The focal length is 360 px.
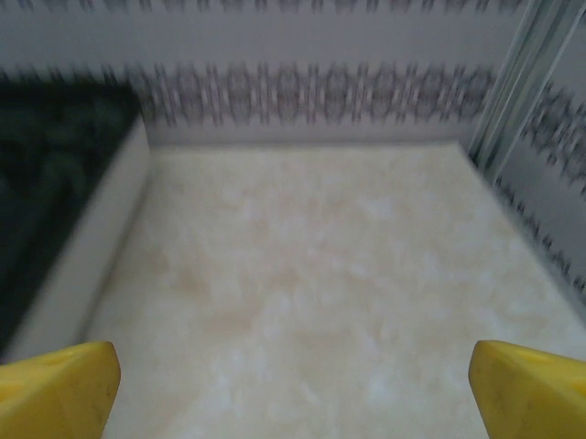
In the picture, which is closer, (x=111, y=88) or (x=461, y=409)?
(x=461, y=409)

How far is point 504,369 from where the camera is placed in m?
0.08

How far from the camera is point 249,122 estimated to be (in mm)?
465

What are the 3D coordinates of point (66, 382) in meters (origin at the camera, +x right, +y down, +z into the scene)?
(-0.047, 0.033, 0.073)

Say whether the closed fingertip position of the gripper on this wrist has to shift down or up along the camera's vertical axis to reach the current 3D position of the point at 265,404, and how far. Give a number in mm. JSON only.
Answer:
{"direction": "down", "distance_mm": 92}

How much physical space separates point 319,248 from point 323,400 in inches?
5.69

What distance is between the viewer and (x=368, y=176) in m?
0.44

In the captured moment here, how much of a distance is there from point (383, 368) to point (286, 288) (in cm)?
10.4

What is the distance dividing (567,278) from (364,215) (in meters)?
0.22

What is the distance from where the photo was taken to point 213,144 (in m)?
0.48

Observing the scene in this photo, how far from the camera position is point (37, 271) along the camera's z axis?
0.20 meters

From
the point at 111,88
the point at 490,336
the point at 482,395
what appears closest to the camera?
the point at 482,395

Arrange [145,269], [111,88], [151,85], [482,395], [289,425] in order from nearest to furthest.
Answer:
1. [482,395]
2. [289,425]
3. [145,269]
4. [111,88]
5. [151,85]

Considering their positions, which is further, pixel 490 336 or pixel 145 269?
pixel 145 269

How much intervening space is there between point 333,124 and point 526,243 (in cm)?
26.3

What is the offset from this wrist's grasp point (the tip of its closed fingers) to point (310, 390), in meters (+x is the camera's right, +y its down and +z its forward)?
(0.012, 0.086, 0.166)

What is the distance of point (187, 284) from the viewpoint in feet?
1.06

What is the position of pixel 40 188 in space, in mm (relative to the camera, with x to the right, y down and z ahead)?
(-240, -33, 339)

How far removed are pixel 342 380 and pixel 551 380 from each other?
21.5 centimetres

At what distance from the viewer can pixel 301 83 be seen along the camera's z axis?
435 millimetres

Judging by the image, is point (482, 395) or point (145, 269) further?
point (145, 269)

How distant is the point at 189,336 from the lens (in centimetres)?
28.8

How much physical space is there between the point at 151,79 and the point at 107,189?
19.3 centimetres

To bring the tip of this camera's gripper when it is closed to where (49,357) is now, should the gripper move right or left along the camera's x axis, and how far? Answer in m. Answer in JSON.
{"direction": "left", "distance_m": 0.056}

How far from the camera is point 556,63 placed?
0.40 m

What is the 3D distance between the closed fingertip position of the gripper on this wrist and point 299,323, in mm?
211

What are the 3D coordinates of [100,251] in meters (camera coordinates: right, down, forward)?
(-0.155, 0.022, 0.288)
